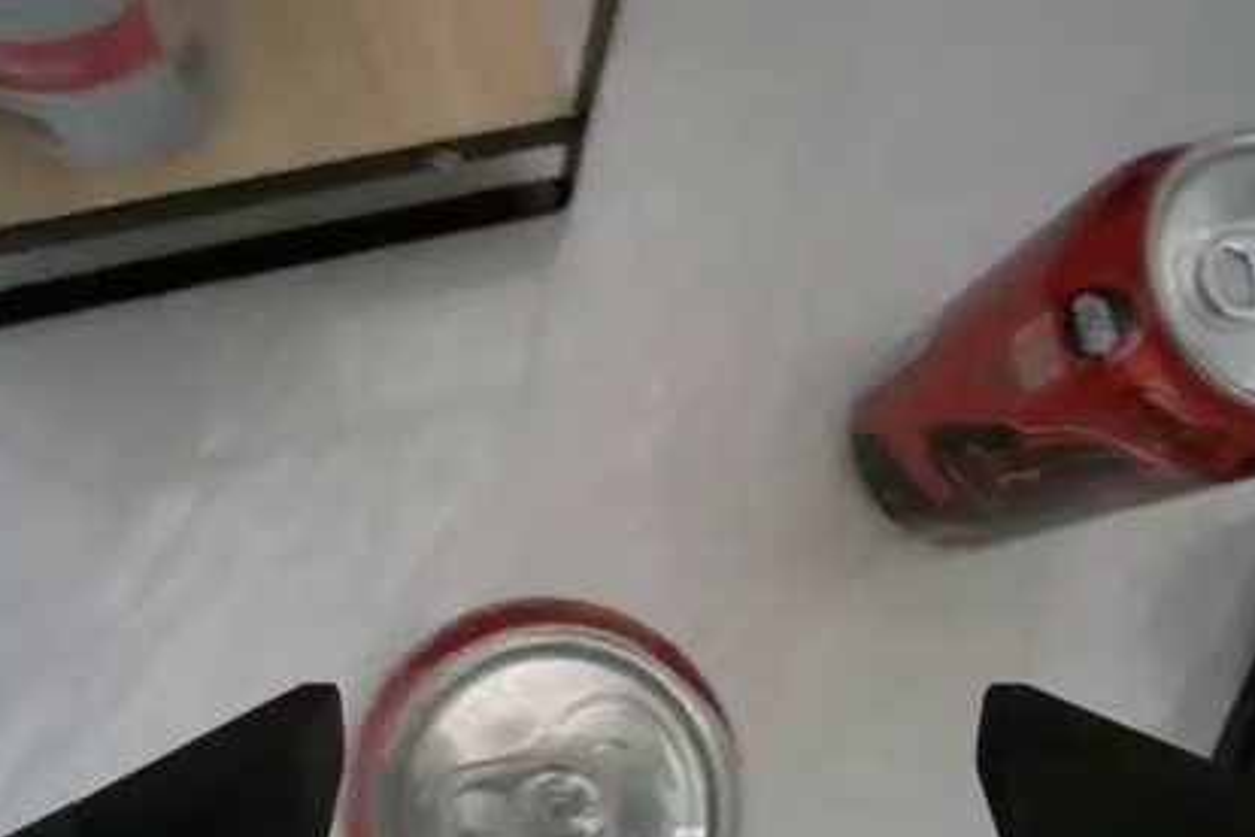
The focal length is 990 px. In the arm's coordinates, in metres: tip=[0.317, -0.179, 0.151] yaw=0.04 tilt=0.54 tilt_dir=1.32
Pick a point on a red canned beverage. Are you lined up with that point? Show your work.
Red canned beverage: pixel (1165, 350)
Where the gripper would land: (595, 723)
Error right in the image: about 0.099 m
Error up in the image: about 0.061 m
Image right, in the arm's axes = (cos(yaw), sin(yaw)) = (cos(0.04), sin(0.04)) = (0.999, 0.040)
Image up, in the arm's axes = (-sin(yaw), cos(yaw)) = (-0.040, 0.999)
Move = error right * image right + error up * image up = 0.099 * (0.999, 0.040) + 0.061 * (-0.040, 0.999) = (0.096, 0.065) m
New position = tip + move = (0.317, -0.179) + (0.096, 0.065) = (0.413, -0.114) m
Distance to move = sqrt(0.096^2 + 0.065^2) = 0.116 m
Lined up (within 0.02 m)? 0.116 >= 0.02, so no
